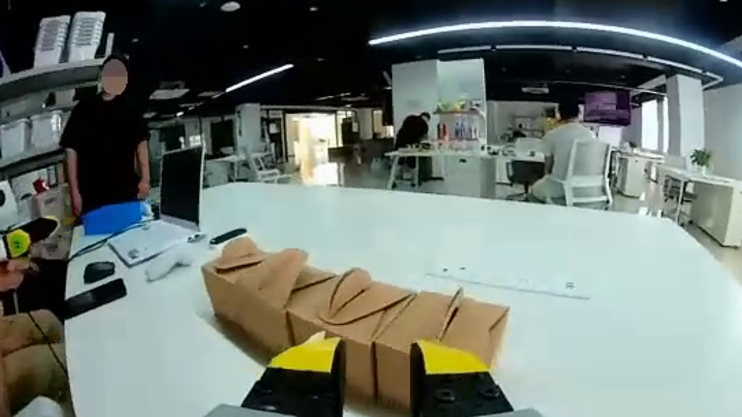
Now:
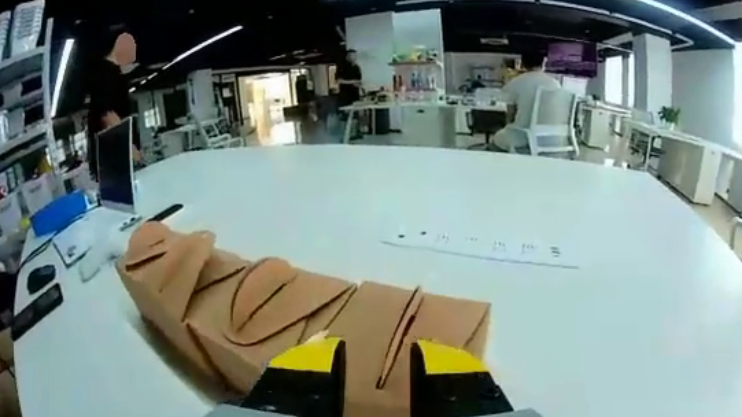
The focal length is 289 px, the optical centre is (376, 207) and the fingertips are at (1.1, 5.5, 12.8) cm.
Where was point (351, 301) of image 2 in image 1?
[413, 301]
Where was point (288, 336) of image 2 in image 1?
[370, 320]
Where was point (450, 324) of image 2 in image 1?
[477, 322]
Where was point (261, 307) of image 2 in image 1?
[349, 302]
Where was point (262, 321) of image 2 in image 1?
[351, 310]
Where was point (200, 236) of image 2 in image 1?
[294, 252]
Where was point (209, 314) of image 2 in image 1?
[306, 305]
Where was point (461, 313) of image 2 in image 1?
[486, 313]
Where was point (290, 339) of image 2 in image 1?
[370, 324]
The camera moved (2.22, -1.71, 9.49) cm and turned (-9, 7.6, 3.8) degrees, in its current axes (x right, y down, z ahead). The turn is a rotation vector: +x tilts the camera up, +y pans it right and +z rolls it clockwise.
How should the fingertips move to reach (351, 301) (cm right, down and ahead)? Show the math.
Match in image 1: (413, 301)
Lens distortion: small
With the camera's turn undone = (413, 301) rotated by (9, -7.6, -3.8) degrees = (378, 251)
Parallax in y = 251 - 301 = -50 px
Pixels from centre = 251 - 207 = 44 px
Depth = (focal length × move down - pixels from centre × move ahead) / parallax = (289 × (-1.71) - 44 × 9.49) / (-50) = (-494.19 - 417.56) / (-50) = -911.75 / (-50) = 18.2 cm
Right of the camera ≈ -1.6 cm
Down from the camera ≈ 6.2 cm
From the fingertips = (right, down, depth) - fingertips = (-1.6, 6.2, 18.2) - (1.1, 5.5, 12.8) = (-2.7, 0.7, 5.4) cm
Would closing now pinch that exact spot? no
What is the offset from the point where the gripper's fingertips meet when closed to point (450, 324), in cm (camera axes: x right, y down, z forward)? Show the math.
Match in image 1: (477, 322)
Lens distortion: too large to triangulate
Depth ≈ 15.7 cm
Right of the camera ≈ 4.4 cm
Down from the camera ≈ 6.9 cm
From the fingertips = (right, down, depth) - fingertips = (4.4, 6.9, 15.7) - (1.1, 5.5, 12.8) = (3.3, 1.4, 2.9) cm
Would closing now pinch that exact spot? no
